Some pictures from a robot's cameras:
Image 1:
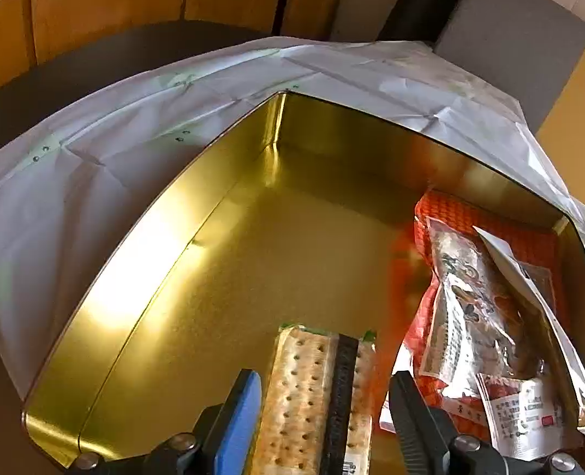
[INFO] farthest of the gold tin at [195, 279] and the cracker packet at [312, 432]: gold tin
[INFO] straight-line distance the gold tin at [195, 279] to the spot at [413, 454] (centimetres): 14.0
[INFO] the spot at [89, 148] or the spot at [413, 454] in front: spot at [413, 454]
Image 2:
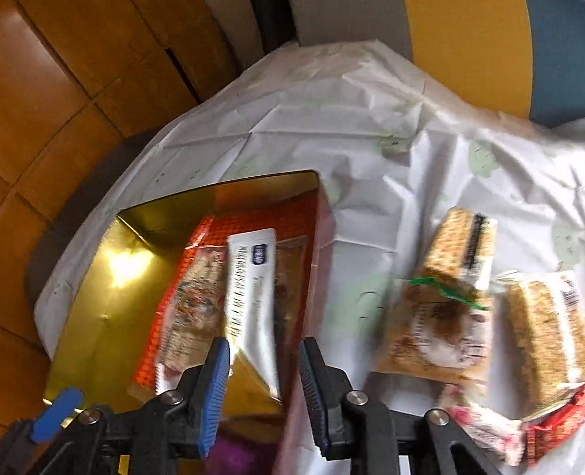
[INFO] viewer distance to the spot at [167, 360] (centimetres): 19.4
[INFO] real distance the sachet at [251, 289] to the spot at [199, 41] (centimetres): 121.8
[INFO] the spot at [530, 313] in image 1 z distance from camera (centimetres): 15.7
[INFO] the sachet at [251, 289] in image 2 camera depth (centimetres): 20.6
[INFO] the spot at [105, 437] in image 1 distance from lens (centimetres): 11.3
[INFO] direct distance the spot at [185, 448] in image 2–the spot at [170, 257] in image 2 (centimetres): 28.5
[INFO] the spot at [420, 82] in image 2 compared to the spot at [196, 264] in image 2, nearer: spot at [196, 264] in image 2
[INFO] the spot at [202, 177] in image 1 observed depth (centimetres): 18.2
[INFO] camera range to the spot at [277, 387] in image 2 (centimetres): 15.3
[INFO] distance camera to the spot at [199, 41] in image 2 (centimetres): 94.5
